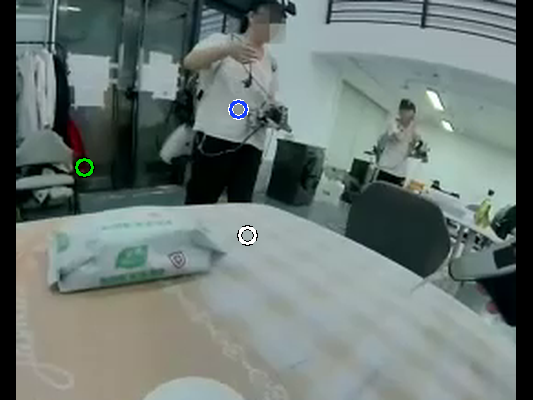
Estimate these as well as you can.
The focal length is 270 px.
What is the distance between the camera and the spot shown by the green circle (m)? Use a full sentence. In this image, the depth of the spot shown by the green circle is roughly 2.348 metres.
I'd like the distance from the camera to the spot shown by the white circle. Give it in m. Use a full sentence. From the lens, the spot shown by the white circle is about 0.477 metres away.
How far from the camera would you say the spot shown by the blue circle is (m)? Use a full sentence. In this image, the depth of the spot shown by the blue circle is roughly 1.549 metres.
